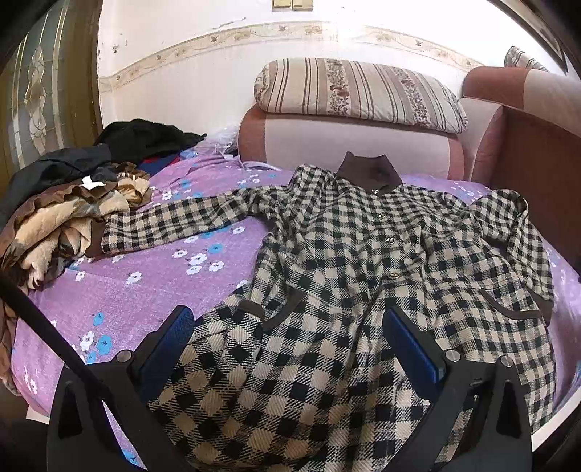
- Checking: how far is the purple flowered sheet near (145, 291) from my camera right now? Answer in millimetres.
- 231 millimetres
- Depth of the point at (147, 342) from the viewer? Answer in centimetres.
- 7.0 centimetres
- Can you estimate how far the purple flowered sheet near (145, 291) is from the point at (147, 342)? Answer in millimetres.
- 203 millimetres
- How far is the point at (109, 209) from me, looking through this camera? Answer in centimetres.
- 32.6 centimetres
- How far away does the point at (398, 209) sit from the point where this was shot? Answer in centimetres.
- 37.3 centimetres
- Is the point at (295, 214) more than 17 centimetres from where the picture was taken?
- yes
